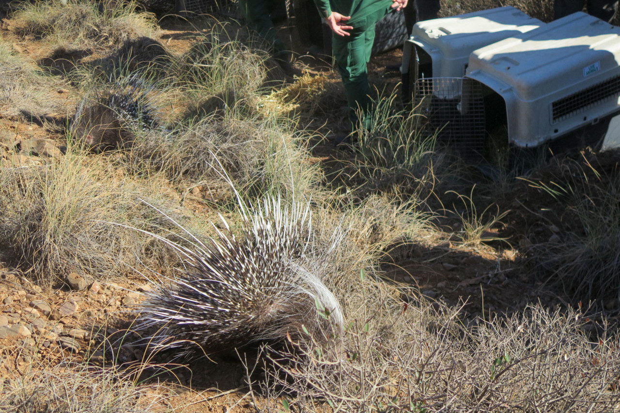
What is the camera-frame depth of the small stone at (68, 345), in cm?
261.5
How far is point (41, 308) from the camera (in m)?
2.85
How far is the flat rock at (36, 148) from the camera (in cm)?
421.1
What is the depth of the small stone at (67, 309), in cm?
285.7
